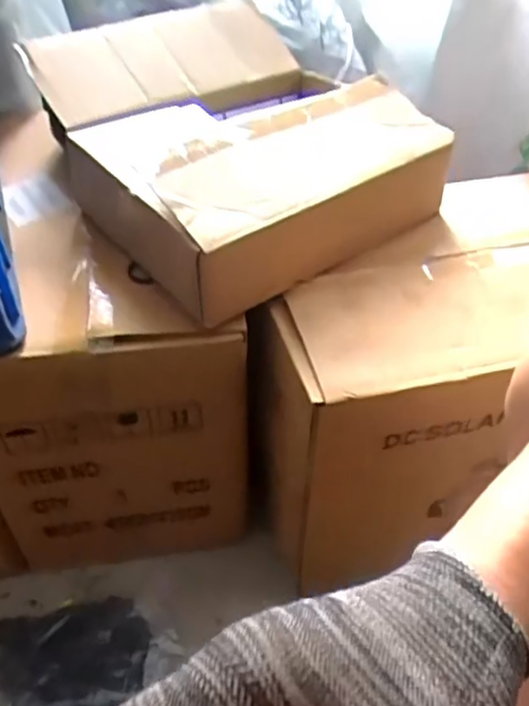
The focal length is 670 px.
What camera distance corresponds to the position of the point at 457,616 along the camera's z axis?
0.676ft

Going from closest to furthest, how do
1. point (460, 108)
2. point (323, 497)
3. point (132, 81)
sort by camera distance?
point (323, 497) → point (132, 81) → point (460, 108)

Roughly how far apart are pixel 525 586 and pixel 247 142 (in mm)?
457

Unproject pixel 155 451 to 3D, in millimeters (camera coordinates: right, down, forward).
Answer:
(-108, 98, 656)

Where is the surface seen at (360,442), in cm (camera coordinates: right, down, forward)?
(8.2, 7.7, 57.1)

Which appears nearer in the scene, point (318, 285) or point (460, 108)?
point (318, 285)

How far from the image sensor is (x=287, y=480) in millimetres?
645

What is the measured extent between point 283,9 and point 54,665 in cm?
78.6

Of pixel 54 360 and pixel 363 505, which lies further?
pixel 363 505

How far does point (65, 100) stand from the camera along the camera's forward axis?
0.655 metres

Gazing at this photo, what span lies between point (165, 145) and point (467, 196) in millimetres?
303

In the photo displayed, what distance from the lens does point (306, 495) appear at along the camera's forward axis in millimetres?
614

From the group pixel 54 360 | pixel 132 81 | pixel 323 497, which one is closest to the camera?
pixel 54 360

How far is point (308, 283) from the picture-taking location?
0.598 meters

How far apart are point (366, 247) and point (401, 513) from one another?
268 mm

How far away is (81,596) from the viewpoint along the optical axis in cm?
77.9

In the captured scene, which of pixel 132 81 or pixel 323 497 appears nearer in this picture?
pixel 323 497

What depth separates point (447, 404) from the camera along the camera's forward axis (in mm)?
563

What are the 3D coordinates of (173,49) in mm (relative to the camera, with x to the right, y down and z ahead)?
(-96, -319, 717)

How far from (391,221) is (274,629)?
0.491 meters

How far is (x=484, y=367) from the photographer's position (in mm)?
540

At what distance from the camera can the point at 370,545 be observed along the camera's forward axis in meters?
0.682

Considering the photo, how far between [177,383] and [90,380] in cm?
7.4
